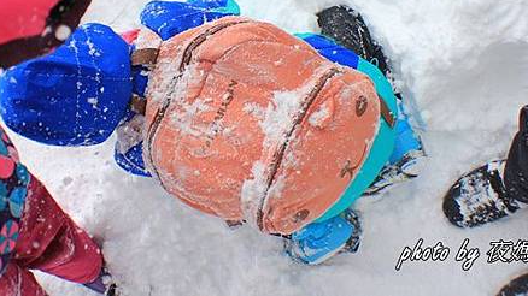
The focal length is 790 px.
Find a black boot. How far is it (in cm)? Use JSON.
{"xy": [480, 197], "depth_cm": 133.2}
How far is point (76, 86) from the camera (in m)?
1.033
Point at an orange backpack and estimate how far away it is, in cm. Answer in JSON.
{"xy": [256, 123], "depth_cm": 102.8}
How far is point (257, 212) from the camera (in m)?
1.045
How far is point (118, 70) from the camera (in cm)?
106.5
